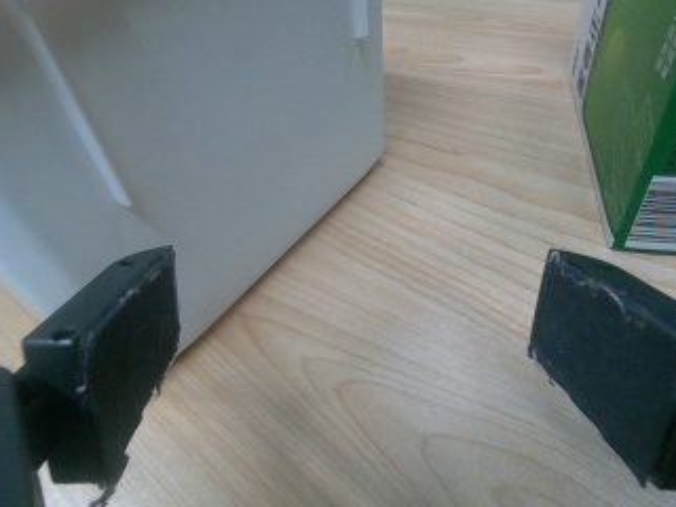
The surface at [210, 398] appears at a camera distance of 14.5 centimetres.
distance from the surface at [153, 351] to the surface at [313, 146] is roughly 10.8 centimetres
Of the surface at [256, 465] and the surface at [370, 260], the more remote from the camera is the surface at [370, 260].
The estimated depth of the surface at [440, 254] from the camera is 17.8 centimetres.
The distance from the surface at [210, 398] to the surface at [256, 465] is 2.8 centimetres.
